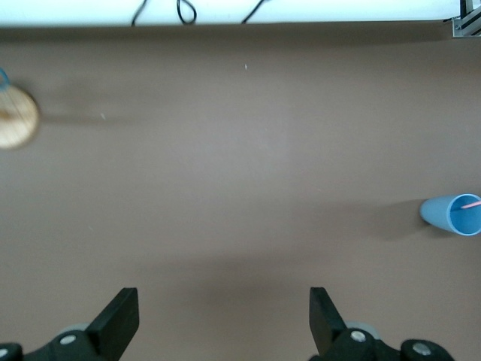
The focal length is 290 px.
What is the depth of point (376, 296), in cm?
64.1
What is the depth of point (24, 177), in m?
0.628
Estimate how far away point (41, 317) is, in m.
0.635
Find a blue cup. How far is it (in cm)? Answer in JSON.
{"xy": [443, 212], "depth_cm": 56.8}
